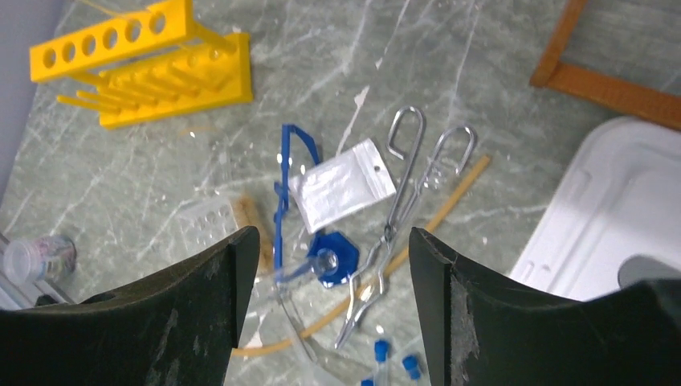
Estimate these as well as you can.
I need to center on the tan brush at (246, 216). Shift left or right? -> Left
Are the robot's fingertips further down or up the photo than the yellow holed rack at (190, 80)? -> Down
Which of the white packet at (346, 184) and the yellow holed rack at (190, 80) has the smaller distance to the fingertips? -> The white packet
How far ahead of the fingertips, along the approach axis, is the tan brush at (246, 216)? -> About 0.137 meters
